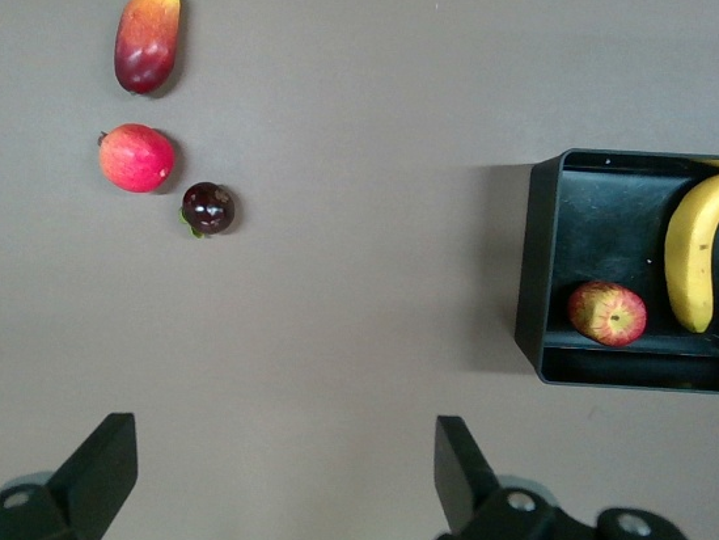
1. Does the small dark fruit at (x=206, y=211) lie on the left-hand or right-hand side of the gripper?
Should be left.
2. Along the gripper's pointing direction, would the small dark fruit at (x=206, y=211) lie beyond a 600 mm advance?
nope
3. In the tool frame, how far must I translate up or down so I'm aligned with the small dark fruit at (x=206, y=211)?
It's 69 mm up in the gripper's frame.
